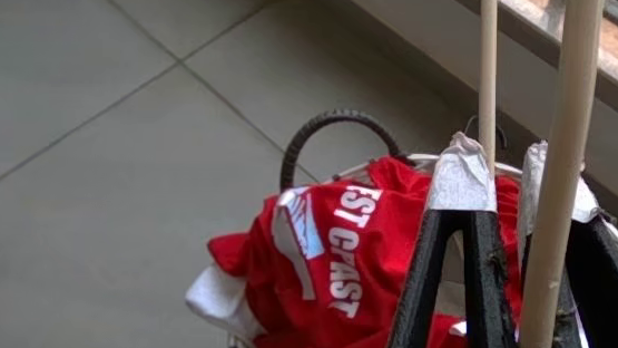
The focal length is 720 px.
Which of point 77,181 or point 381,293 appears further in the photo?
point 77,181

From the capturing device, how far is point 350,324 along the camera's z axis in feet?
1.753

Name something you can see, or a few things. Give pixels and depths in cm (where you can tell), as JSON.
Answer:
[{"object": "hanger", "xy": [574, 69]}, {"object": "garment", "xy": [317, 290], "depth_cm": 53.2}]

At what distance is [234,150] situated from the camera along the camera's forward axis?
112.5cm

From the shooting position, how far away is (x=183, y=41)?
1256mm

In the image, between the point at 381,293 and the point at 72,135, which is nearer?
the point at 381,293

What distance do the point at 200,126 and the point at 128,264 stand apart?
0.790 feet

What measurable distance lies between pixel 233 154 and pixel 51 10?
452 millimetres

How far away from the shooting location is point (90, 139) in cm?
117.0

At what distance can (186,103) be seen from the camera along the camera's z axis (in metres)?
1.187

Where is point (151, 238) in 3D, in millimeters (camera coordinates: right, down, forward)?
(-209, 88, 1058)

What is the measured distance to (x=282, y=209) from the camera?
1.765 ft

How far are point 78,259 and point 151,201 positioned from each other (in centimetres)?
12.3

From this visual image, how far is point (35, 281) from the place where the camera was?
1.046 m

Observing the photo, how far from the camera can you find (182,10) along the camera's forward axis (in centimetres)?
129.6

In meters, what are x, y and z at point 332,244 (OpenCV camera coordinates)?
(0.019, 0.052, 0.543)

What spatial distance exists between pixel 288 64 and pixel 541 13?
473mm
